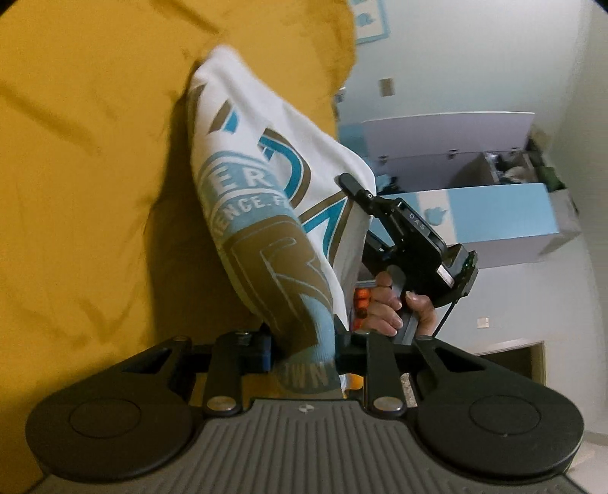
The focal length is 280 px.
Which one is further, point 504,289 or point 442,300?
point 504,289

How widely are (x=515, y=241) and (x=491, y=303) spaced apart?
62.1 centimetres

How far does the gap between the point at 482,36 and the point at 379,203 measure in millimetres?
2225

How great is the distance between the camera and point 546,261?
185.6cm

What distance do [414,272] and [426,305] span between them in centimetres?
4.8

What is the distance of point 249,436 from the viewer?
0.054 m

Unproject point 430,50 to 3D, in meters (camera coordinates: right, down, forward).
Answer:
(0.924, -1.504, 1.595)

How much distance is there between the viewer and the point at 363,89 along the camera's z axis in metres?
2.037

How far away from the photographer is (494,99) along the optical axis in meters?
1.824

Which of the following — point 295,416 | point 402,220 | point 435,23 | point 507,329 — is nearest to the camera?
point 295,416

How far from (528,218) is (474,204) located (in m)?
0.425

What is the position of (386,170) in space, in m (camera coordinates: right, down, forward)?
(0.663, -0.667, 2.256)

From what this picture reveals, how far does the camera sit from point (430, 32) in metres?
1.458

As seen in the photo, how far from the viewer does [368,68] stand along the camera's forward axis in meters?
1.842

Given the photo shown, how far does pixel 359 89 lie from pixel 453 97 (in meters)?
0.816

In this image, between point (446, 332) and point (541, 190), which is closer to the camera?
point (541, 190)

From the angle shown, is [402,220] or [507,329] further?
[507,329]

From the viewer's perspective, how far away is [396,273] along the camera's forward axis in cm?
35.0

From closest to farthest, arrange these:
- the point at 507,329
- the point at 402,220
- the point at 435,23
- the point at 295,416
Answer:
1. the point at 295,416
2. the point at 402,220
3. the point at 435,23
4. the point at 507,329

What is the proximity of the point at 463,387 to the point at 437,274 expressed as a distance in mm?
295

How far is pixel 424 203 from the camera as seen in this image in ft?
5.756

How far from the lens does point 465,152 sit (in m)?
1.944

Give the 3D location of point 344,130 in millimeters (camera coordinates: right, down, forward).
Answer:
(318, -1048, 2318)
